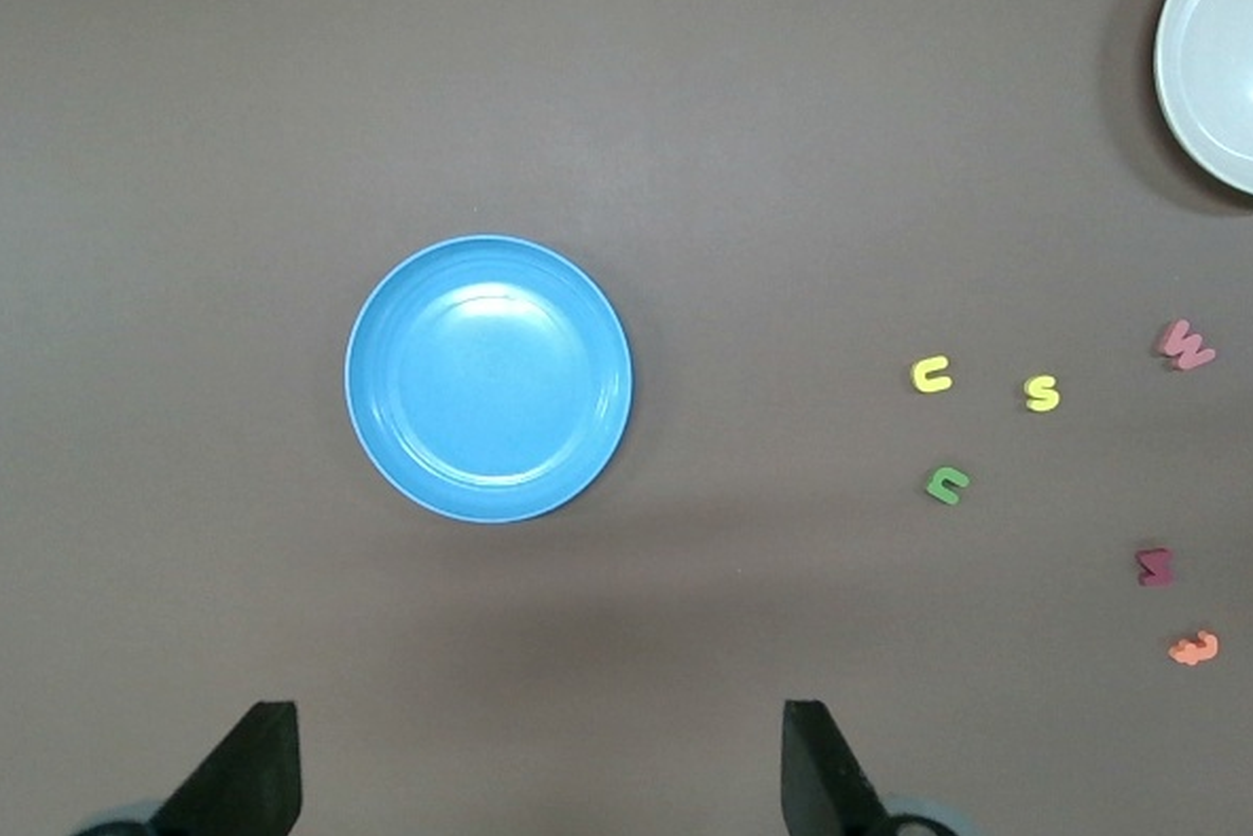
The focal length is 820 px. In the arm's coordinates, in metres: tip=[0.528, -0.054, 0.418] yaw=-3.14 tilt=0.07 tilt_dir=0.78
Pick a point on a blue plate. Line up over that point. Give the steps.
Blue plate: pixel (487, 377)
Where the gripper would land: (609, 419)
Error right in the picture: about -0.086 m
Error up in the picture: about 0.029 m
Picture right, in the arm's axes = (cos(yaw), sin(yaw)) = (cos(-3.14), sin(-3.14)) = (-1.000, -0.002)
Picture up, in the arm's axes = (-sin(yaw), cos(yaw)) = (0.002, -1.000)
Move = error right * picture right + error up * picture up = -0.086 * (-1.000, -0.002) + 0.029 * (0.002, -1.000) = (0.086, -0.029) m
New position = tip + move = (0.528, -0.054) + (0.086, -0.029) = (0.614, -0.083) m
Distance to move = sqrt(0.086^2 + (-0.029)^2) = 0.091 m
Lined up to begin with (within 0.02 m)? 0.091 >= 0.02, so no
